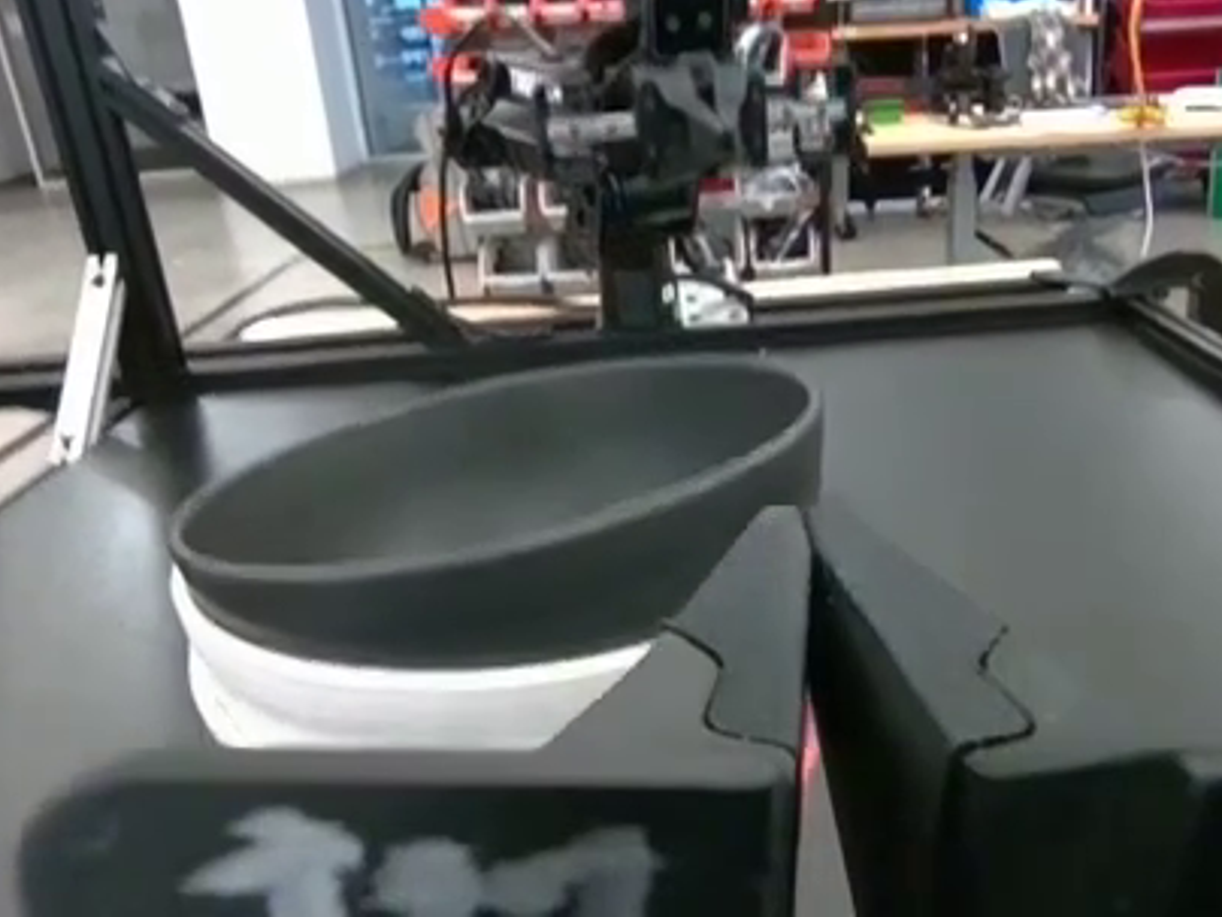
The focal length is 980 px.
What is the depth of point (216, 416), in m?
0.649
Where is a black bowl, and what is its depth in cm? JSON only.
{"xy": [452, 582], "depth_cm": 15.8}
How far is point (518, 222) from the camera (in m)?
2.183
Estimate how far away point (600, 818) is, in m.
0.035
